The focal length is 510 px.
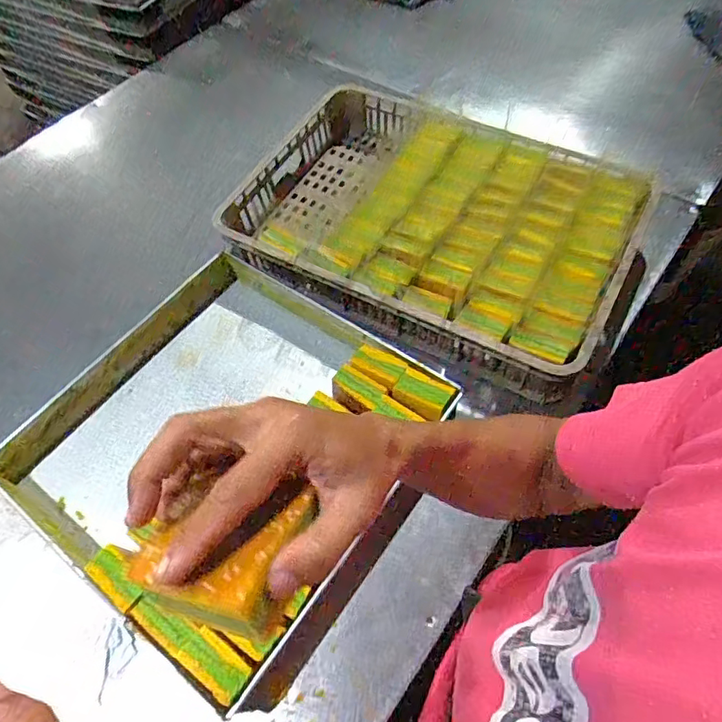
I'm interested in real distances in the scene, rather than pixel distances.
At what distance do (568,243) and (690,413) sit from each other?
554 millimetres

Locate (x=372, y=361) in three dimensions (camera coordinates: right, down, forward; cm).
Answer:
(1.5, 0.0, 69.6)

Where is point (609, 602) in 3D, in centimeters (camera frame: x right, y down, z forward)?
(14.5, 14.1, 29.9)

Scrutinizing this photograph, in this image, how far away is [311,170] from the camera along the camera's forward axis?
3.199 feet

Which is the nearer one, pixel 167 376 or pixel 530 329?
pixel 530 329

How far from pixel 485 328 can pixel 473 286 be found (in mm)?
72

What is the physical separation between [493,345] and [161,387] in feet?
1.601

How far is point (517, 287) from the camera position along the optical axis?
0.724 meters

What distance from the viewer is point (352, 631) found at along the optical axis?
0.586 metres

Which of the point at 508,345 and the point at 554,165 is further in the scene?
the point at 554,165

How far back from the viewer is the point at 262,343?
802 mm

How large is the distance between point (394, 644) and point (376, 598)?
51 mm

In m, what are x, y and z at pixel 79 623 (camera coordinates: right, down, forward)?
(-0.338, 0.315, 0.613)

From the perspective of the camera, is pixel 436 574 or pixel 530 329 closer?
pixel 436 574

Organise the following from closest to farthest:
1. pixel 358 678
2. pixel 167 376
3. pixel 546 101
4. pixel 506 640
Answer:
pixel 506 640
pixel 358 678
pixel 167 376
pixel 546 101

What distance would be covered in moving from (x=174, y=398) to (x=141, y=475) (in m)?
0.541

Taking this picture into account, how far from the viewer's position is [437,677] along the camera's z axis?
0.531 m

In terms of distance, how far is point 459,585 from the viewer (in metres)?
0.606

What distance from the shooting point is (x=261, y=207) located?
3.027ft

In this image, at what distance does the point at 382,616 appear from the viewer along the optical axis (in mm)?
594

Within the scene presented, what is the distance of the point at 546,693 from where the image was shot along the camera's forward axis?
0.336 meters

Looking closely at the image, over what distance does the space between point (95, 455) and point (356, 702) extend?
0.473 metres

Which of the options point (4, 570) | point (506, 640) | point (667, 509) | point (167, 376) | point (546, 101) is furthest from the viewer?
point (546, 101)
